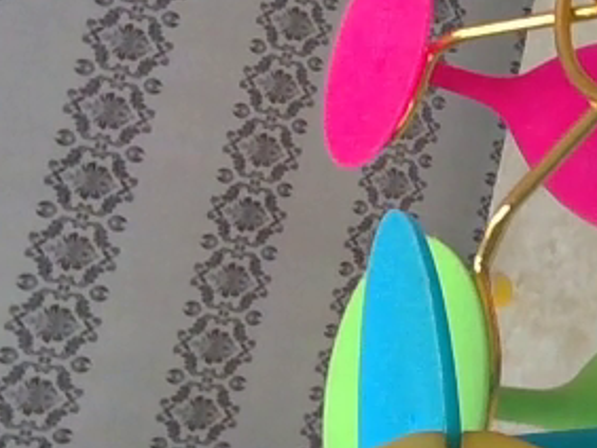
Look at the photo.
What's the distance from my viewpoint to the surface at <498, 136>? I need it in centimeters. Number only. 84.4
What's the distance from my viewpoint to the surface at <591, 421>? I need it in centimeters. Number only. 21.4
What's the distance from my viewpoint to the surface at <341, 106>? I need it in centimeters. Number only. 28.6
What's the distance from my viewpoint to the surface at <591, 347>? I need it in centimeters. Number only. 59.2
What's the distance from my viewpoint to the surface at <229, 22>? I need it in centimeters. Number only. 74.9
What's the distance from my viewpoint to the surface at <62, 115>? I need it in centimeters. Number only. 71.5
How much distance separates the camera from the surface at <43, 225>? I need it in centimeters. Number only. 71.9
Can you measure the surface at <341, 106> to the surface at <591, 347>? I need it in centimeters. Number only. 38.7
